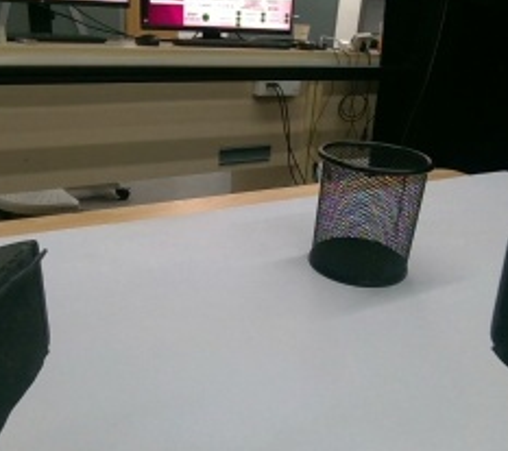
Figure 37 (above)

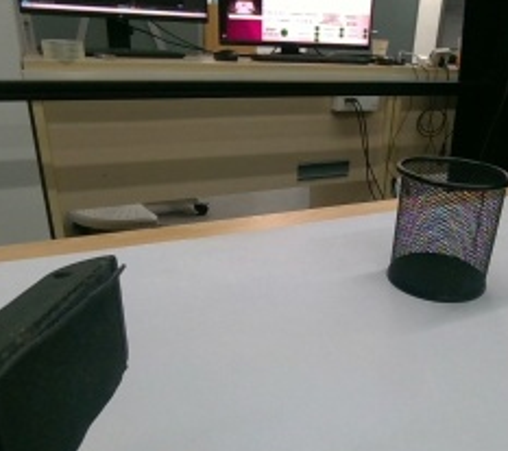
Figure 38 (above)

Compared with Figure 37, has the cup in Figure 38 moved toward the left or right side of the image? Right
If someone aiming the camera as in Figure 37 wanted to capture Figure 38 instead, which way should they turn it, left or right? Left
